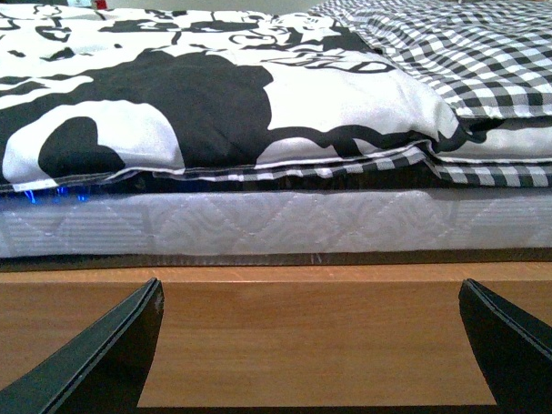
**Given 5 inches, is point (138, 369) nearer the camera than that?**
Yes.

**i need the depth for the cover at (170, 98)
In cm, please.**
Maybe 24.6 centimeters.

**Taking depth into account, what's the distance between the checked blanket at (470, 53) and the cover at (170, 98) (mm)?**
Around 278 millimeters.

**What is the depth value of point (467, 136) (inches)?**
It's roughly 9.4 inches from the lens.

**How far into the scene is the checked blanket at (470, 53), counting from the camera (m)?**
Maybe 0.335 meters.

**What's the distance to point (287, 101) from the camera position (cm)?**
About 24.7 centimeters.

